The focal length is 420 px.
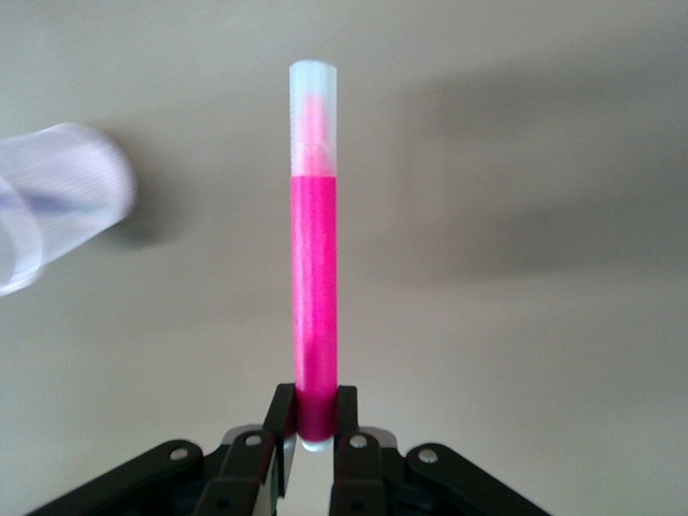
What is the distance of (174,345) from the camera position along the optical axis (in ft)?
1.228

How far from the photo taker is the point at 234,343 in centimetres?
36.2

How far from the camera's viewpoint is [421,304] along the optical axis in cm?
31.5

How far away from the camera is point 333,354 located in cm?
15.2

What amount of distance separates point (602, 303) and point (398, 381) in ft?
0.546

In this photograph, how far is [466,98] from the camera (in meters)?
0.244

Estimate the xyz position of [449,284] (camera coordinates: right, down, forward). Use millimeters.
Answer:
(75, 18, 303)

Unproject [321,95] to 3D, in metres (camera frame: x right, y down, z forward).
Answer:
(-0.008, -0.056, 0.141)

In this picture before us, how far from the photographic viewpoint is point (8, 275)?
0.739 ft

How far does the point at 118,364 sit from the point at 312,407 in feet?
1.071

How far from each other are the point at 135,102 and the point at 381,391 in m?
0.291

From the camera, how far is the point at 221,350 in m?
0.368

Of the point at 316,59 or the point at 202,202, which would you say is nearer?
the point at 316,59

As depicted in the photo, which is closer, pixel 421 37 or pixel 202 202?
pixel 421 37

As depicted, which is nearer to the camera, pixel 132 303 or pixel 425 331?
pixel 425 331

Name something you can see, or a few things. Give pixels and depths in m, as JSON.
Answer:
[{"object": "magenta-pink pen", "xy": [314, 269], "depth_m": 0.146}, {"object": "pink holder", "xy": [54, 203], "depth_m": 0.242}]

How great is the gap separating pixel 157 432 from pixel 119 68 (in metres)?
0.354

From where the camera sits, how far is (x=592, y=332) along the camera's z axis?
0.303 meters
